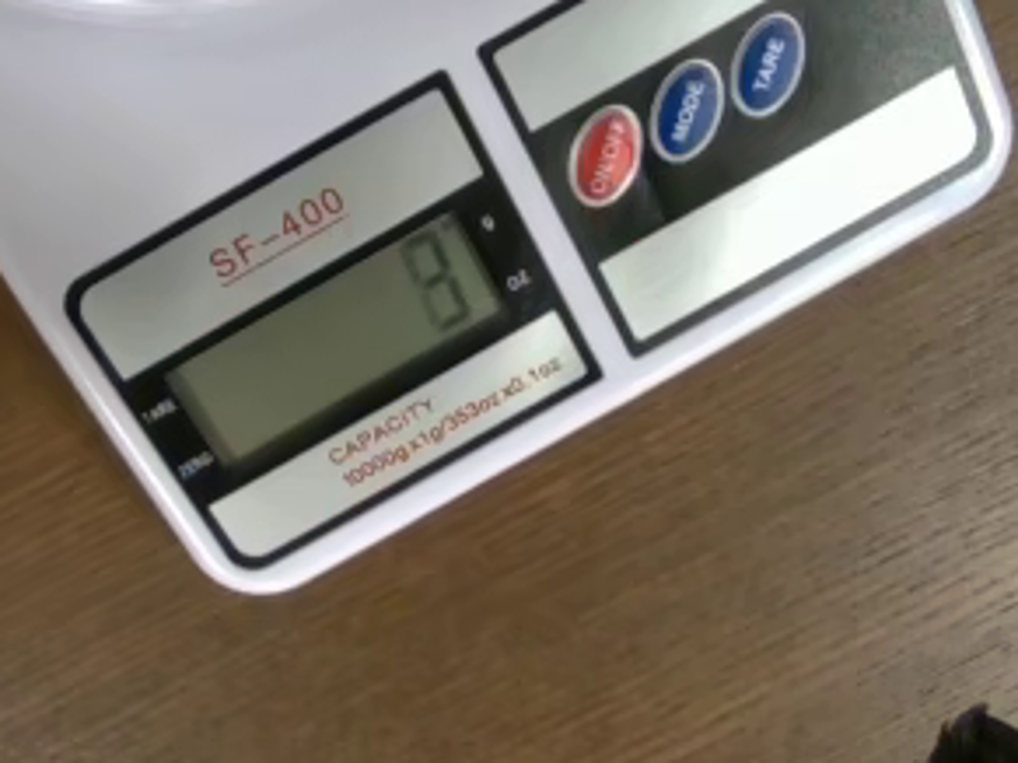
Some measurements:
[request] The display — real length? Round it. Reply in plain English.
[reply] Maybe 5 centimetres.
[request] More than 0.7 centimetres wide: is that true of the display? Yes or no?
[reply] yes
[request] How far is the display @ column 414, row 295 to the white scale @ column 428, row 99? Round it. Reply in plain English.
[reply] ~3 centimetres
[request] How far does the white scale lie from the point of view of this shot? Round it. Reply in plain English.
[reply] Approximately 17 centimetres.
